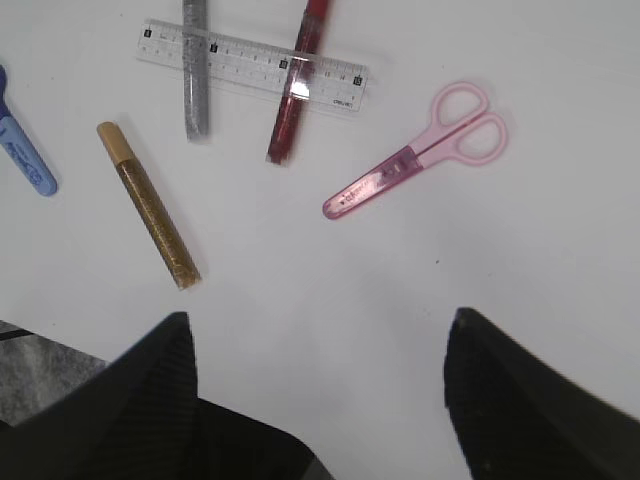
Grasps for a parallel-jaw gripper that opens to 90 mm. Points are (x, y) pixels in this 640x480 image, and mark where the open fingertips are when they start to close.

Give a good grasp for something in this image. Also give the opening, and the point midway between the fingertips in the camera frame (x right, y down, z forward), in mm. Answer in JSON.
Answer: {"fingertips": [[130, 216], [171, 190]], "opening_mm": 37, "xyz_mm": [-121, -13, 348]}

